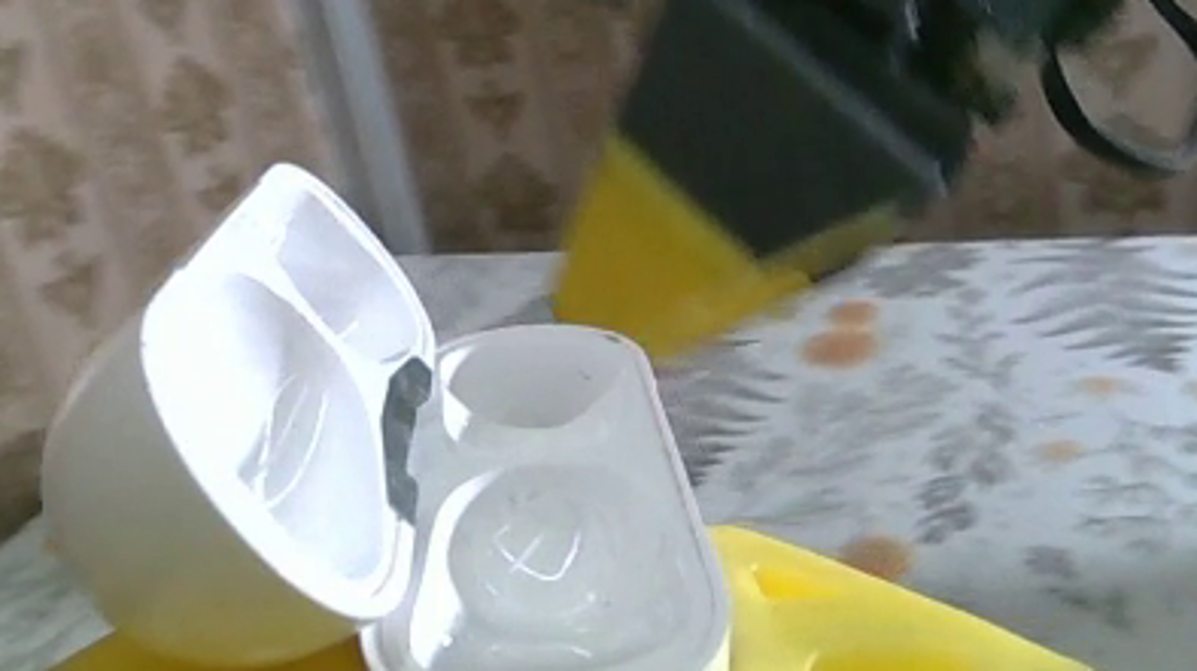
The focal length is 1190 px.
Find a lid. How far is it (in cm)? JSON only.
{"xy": [229, 487], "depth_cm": 6.2}
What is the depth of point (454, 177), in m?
0.932
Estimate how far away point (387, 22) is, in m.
0.904
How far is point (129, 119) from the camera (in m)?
0.746
